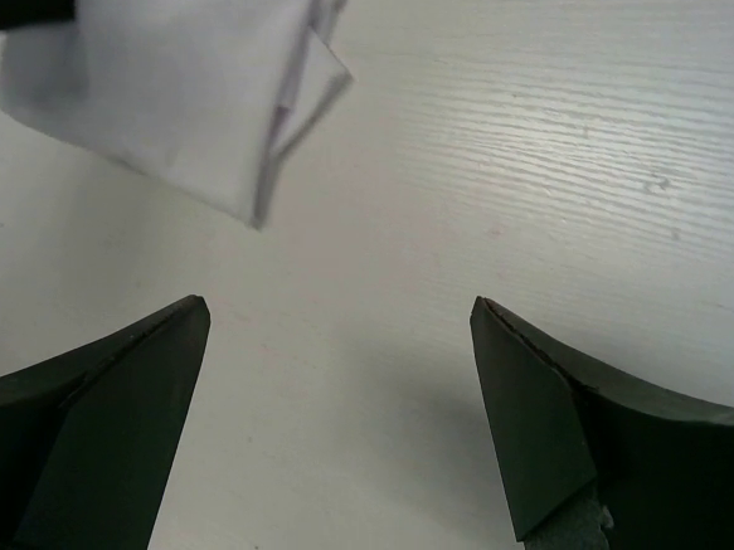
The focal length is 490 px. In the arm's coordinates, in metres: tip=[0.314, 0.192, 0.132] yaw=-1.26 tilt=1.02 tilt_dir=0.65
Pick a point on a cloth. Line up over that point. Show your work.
Cloth: at (195, 66)
Where the gripper would land: (458, 298)
Gap right in the picture ≈ -0.152 m
Gap up in the picture ≈ 0.138 m
Picture right, in the arm's axes = (cos(yaw), sin(yaw)) = (cos(-1.26), sin(-1.26)) = (0.306, -0.952)
Picture up, in the arm's axes = (-sin(yaw), cos(yaw)) = (0.952, 0.306)
Move = gap right × picture right + gap up × picture up = -0.152 × (0.306, -0.952) + 0.138 × (0.952, 0.306) = (0.085, 0.187) m
New position = tip + move = (0.314, 0.192) + (0.085, 0.187) = (0.399, 0.379) m
Length of the move = √(0.085² + 0.187²) = 0.205 m
Lined up already (within 0.02 m)? 0.205 ≥ 0.02, so no
